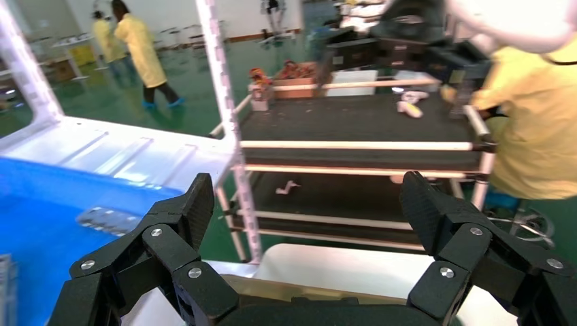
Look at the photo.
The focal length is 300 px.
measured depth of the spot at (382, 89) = 174 cm
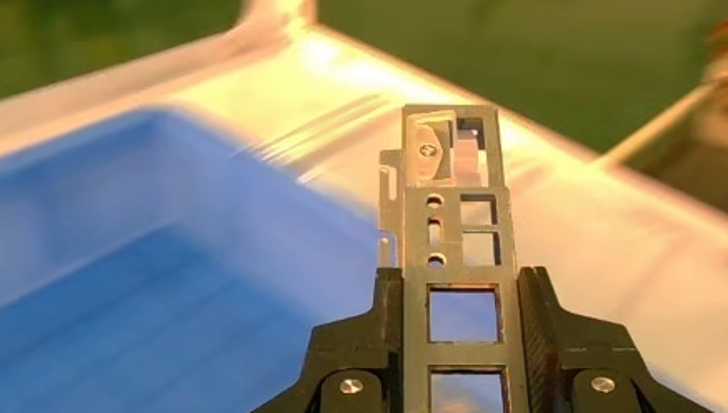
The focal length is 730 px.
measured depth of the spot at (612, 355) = 12 cm
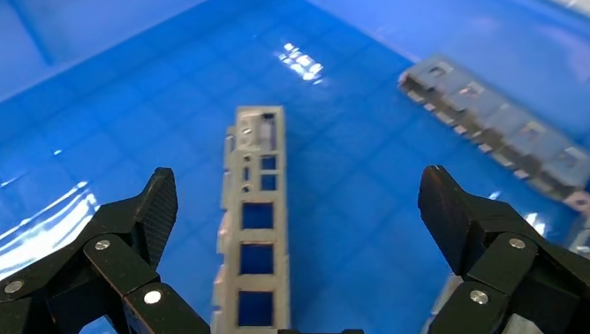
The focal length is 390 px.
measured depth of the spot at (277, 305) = 18 cm
